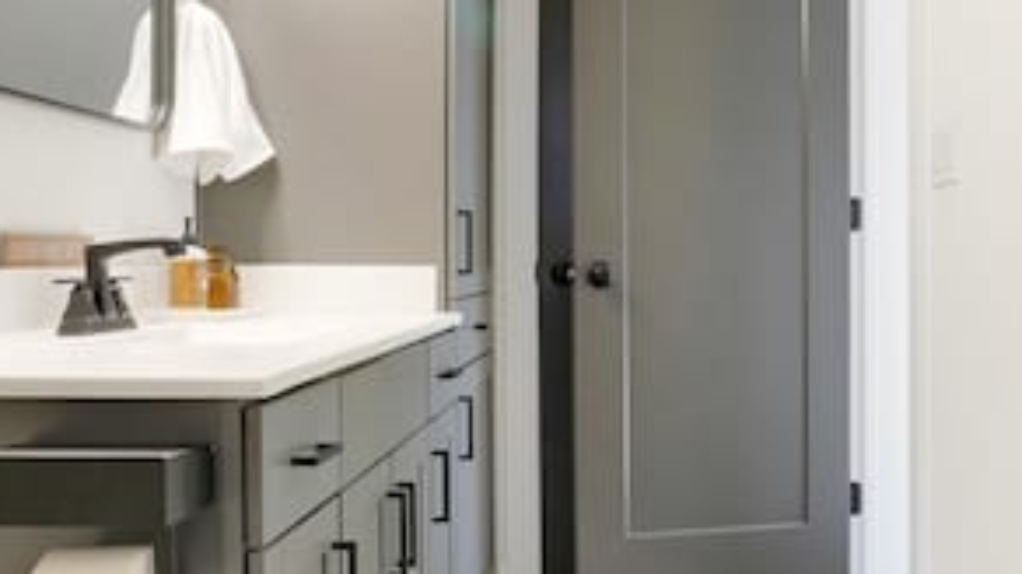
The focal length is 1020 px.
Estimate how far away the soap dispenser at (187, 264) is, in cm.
208.0
